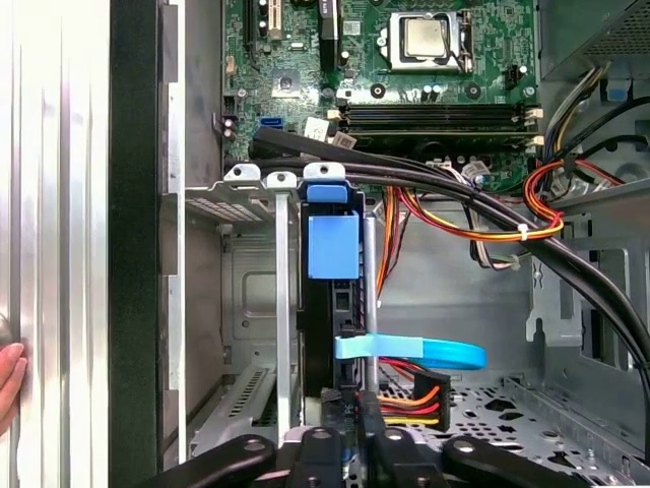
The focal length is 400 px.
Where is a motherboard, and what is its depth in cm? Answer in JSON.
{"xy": [423, 80], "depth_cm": 31.0}
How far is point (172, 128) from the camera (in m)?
0.157
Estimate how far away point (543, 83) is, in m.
0.321
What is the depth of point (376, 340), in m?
0.157
